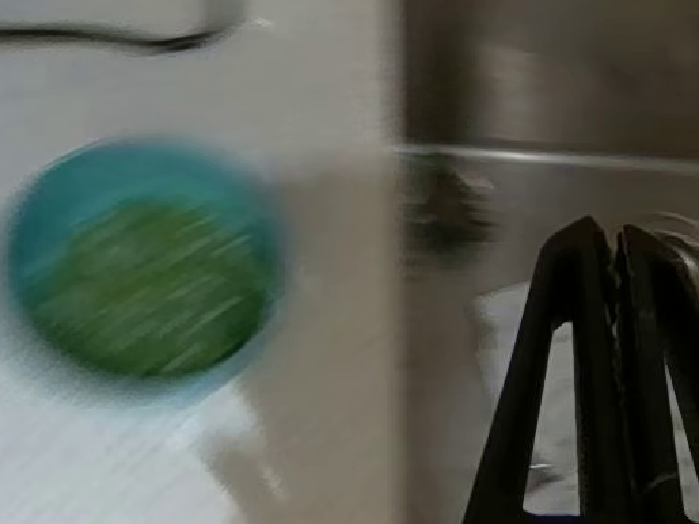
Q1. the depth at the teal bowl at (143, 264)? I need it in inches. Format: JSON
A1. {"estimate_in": 16.8}

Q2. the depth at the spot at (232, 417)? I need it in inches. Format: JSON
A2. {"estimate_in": 15.9}

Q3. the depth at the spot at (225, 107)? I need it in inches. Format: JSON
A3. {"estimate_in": 18.5}

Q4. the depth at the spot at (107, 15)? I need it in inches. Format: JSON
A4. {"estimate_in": 19.0}

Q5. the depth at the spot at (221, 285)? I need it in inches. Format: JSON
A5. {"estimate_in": 16.6}

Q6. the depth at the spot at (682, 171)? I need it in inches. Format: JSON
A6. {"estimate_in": 27.3}

